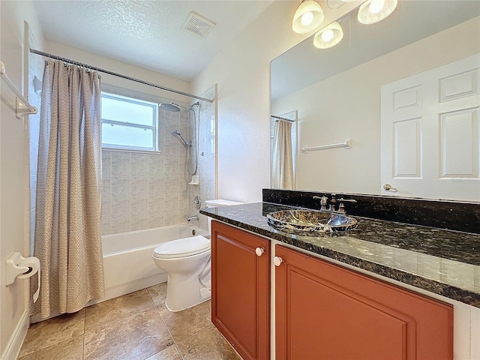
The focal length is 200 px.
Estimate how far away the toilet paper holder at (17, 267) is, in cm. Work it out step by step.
Endpoints: (5, 283), (32, 266)
Real size ≈ 17.3 cm
Size in the image = √((32 - 5)² + (283 - 266)²) = 32 px
Distance = focal length × real size / size in the image = 200 × 17.3 / 32 = 108.1 cm
